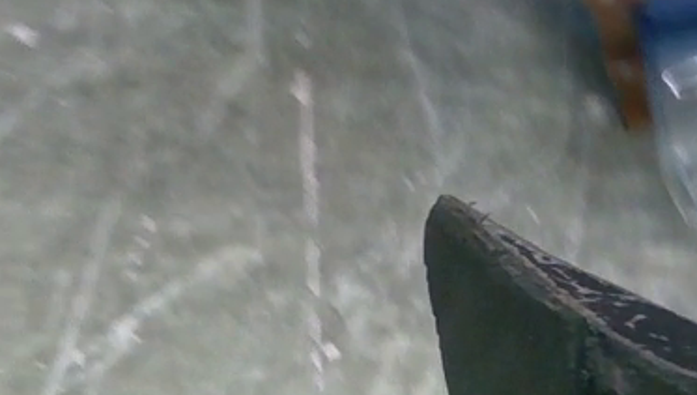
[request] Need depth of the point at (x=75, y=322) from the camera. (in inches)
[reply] 16.7in.
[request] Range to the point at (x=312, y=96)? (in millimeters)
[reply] 524mm.
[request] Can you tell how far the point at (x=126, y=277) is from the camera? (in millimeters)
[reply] 443mm.
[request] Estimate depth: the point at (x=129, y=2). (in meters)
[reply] 0.487m.
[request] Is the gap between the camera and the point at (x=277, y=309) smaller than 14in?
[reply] No.
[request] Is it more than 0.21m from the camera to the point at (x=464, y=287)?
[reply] No.
